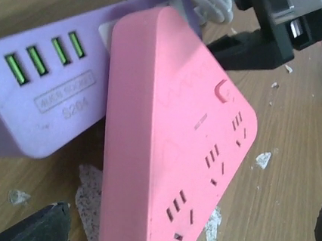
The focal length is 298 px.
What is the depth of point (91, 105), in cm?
13.9
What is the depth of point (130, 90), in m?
0.137
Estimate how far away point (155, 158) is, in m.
0.131
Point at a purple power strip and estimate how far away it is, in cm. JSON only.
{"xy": [32, 97], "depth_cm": 11.7}
